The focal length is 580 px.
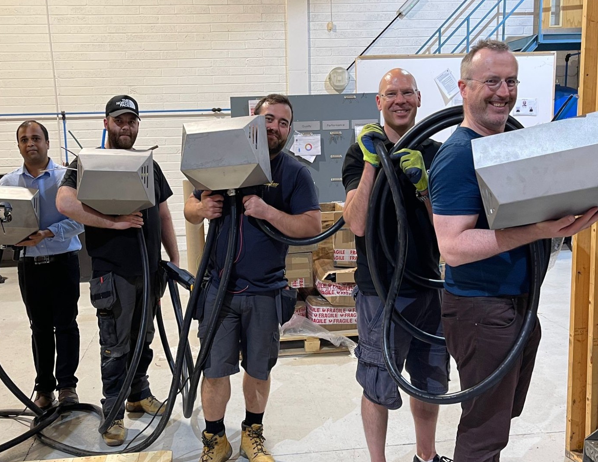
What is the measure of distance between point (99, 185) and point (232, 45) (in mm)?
5127

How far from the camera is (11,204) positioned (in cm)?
239

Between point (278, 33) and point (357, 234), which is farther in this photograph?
point (278, 33)

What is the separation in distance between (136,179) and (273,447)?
53.8 inches

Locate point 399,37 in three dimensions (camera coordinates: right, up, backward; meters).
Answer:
(1.21, 2.33, -7.07)

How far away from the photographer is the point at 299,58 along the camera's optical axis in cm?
691

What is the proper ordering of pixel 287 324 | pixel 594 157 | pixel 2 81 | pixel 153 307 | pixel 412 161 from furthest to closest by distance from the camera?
pixel 2 81 → pixel 287 324 → pixel 153 307 → pixel 412 161 → pixel 594 157

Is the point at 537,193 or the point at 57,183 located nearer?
the point at 537,193

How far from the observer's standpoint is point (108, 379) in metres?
2.58

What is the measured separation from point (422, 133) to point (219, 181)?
716 millimetres

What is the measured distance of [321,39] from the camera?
22.8ft

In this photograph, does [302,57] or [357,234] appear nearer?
[357,234]

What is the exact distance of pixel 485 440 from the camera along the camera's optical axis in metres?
1.74

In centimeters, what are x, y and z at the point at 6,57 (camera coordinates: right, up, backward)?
(-332, 197, -643)

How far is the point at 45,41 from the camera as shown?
645 cm

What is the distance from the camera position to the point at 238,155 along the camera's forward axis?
6.46 feet

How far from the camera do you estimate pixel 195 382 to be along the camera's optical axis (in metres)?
2.29

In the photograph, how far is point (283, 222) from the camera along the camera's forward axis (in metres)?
2.18

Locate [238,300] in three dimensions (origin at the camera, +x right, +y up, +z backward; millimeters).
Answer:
(-237, -273, -2239)

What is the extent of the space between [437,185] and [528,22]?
6.54 metres

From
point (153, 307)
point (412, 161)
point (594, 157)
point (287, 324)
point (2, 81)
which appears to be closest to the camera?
point (594, 157)

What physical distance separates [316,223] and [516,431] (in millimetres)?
1427

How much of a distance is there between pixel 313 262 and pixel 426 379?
192 centimetres
